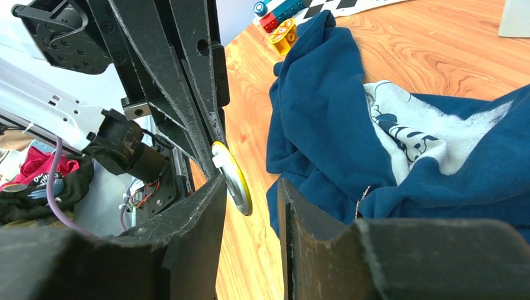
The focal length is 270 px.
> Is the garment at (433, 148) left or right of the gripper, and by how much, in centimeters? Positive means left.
-13.3
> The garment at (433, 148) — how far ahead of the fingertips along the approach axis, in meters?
0.045
